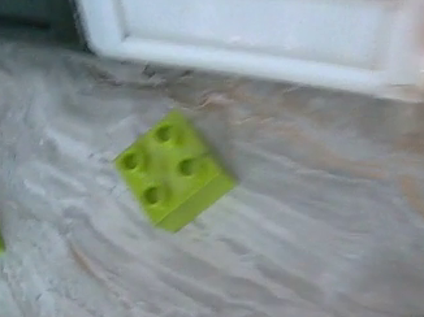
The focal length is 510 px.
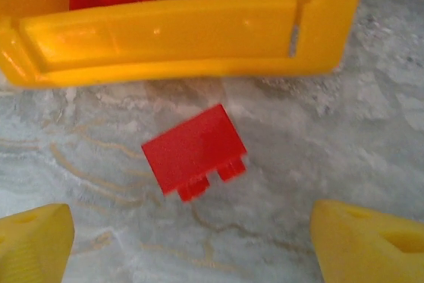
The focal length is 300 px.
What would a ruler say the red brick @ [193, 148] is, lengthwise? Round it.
3 cm
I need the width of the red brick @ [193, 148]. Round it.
2 cm
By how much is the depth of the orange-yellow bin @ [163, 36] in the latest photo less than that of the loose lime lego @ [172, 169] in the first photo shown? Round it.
8 cm
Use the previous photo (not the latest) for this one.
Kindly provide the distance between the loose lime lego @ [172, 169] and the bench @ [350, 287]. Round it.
8 cm
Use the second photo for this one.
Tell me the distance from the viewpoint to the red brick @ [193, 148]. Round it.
10 cm
